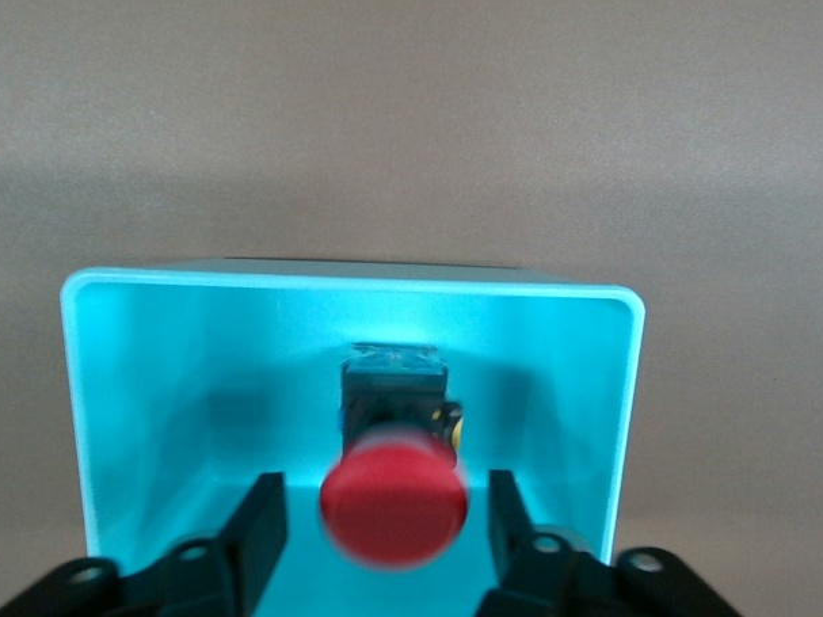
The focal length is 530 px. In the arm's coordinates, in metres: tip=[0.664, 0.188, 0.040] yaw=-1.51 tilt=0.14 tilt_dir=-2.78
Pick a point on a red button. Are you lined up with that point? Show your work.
Red button: pixel (393, 501)
Spot straight below the gripper: (387, 496)
Offset right in the image ≈ 0.003 m
Offset up in the image ≈ 0.021 m
Image right, in the arm's axes = (cos(yaw), sin(yaw)) = (cos(-1.51), sin(-1.51)) = (0.061, -0.998)
Image up, in the arm's axes = (-sin(yaw), cos(yaw)) = (0.998, 0.061)
Move = offset right × image right + offset up × image up = 0.003 × (0.061, -0.998) + 0.021 × (0.998, 0.061) = (0.021, -0.002) m
New position = tip + move = (0.664, 0.188) + (0.021, -0.002) = (0.685, 0.186) m
Distance to move = √(0.021² + (-0.002)²) = 0.021 m
Lined up (within 0.02 m)? 0.021 ≥ 0.02, so no
